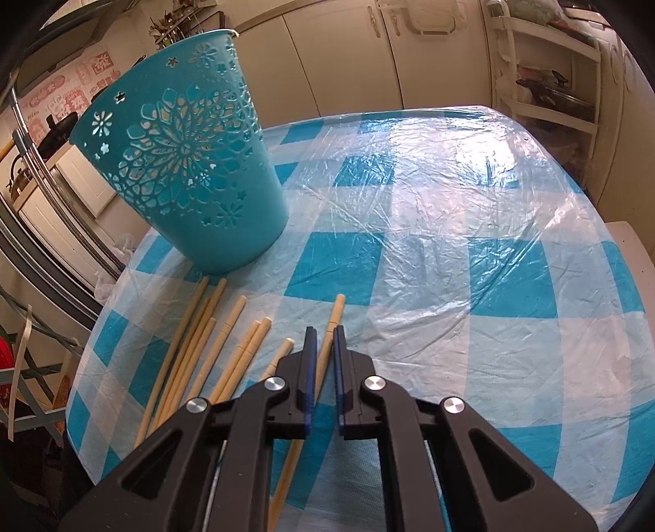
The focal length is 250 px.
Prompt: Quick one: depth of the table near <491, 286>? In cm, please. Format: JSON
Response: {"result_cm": 11.8}

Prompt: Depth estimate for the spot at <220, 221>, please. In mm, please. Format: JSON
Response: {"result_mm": 152}

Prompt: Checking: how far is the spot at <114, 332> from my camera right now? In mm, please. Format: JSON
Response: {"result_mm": 187}

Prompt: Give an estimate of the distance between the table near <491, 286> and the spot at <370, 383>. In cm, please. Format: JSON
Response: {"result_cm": 9.2}

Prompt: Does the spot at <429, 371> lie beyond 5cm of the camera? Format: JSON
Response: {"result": true}

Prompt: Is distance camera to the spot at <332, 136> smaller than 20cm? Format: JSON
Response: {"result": false}

